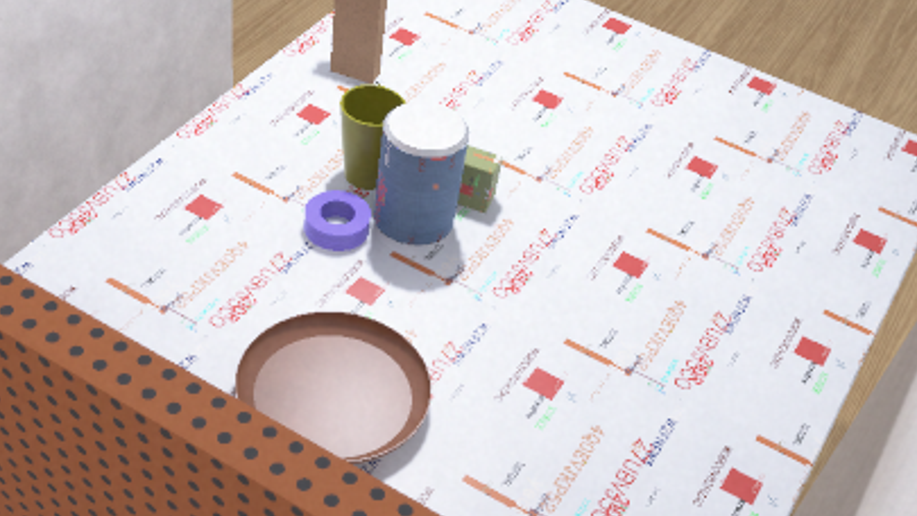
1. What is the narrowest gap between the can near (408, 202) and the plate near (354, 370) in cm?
11.0
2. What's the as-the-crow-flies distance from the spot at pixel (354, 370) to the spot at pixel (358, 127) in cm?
23.3
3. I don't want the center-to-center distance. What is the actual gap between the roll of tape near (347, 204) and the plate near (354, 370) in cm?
9.0
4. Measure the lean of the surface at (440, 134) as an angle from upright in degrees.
90
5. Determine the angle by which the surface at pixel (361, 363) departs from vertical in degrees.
90
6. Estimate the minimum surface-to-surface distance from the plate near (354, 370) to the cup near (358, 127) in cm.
17.4
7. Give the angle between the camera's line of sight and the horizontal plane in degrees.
43
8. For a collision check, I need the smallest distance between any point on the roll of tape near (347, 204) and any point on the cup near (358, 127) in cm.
2.8
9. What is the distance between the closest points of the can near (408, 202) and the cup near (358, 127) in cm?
0.7
